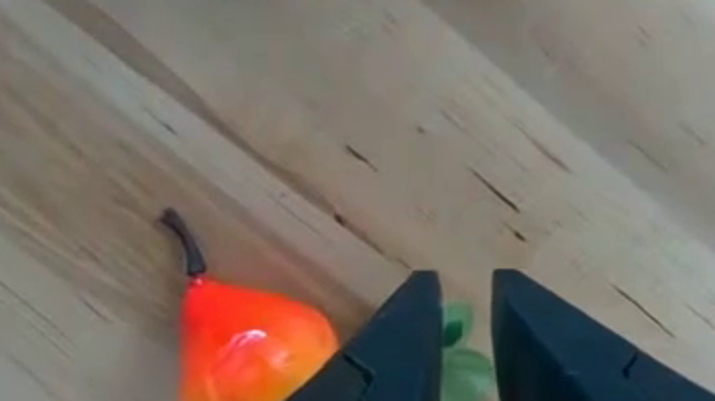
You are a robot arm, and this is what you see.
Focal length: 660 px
The 3D distance between the orange-red pear at (237, 367) and the small strawberry at (457, 330) comes to 4.9cm.
The range from the camera to the orange-red pear at (237, 367) is 12.1cm.
From the lens, the small strawberry at (457, 330) is about 14.3cm away.
The image puts the surface at (108, 172) at a depth of 13.7cm.
The depth of the surface at (259, 178) is 13.7cm.
From the viewpoint, the surface at (638, 198) is farther than the surface at (502, 353) by approximately 4.6cm.
In this image, the depth of the surface at (599, 393) is roughly 6.4cm.
The vector from the surface at (599, 393) to the surface at (502, 353) has a length of 3.0cm.
